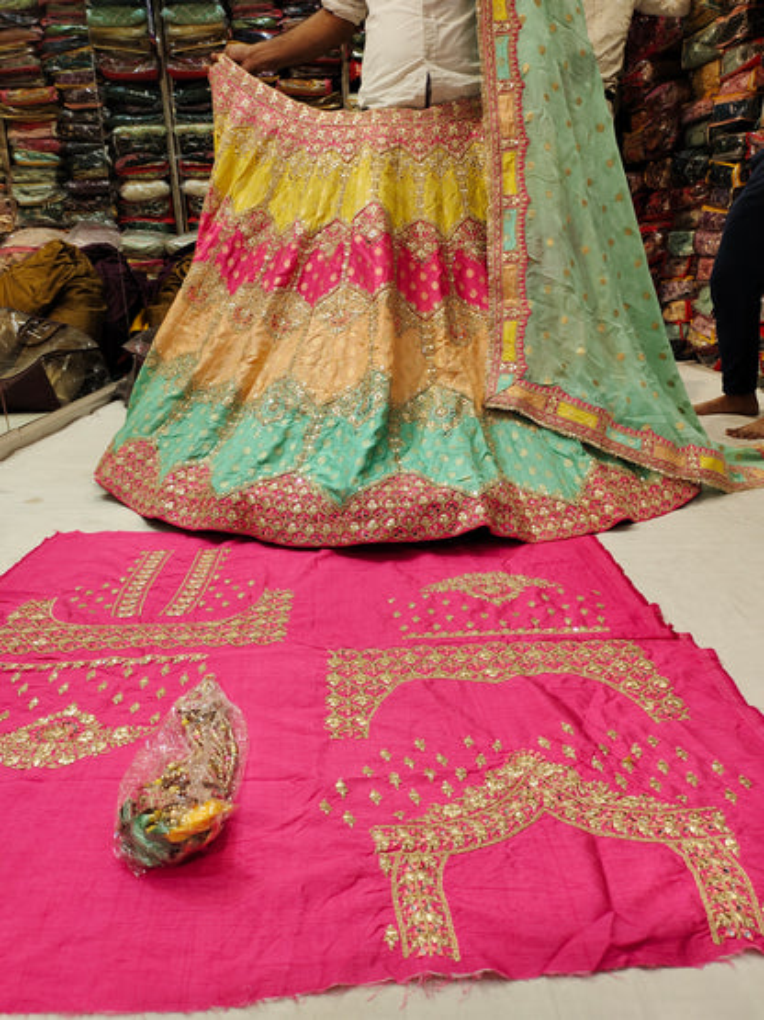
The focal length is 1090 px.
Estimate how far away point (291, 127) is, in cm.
261.9
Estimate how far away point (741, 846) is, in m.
1.477
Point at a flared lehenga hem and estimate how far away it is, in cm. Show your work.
Position in the image: (381, 502)
Opposite edges: (100, 480), (684, 502)
Size in the image = sqrt((684 - 100)**2 + (502 - 480)**2) = 584 px
True size ~ 122.0 cm
Distance from the camera = focal length * true size / size in the image = 1090 * 122.0 / 584 = 227.7 cm
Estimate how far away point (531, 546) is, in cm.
224.1
